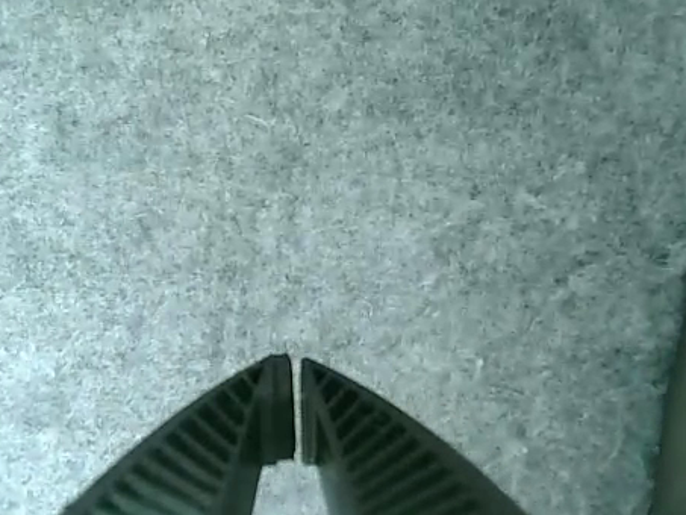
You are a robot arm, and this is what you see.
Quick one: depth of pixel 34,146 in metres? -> 0.219m
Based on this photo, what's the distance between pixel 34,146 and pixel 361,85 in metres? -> 0.107m
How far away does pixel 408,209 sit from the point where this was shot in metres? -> 0.225m
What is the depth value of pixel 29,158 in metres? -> 0.220m
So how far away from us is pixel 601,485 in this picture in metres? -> 0.248m
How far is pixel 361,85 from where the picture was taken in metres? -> 0.216m
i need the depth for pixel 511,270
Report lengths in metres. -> 0.230m
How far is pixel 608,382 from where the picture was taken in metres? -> 0.239m
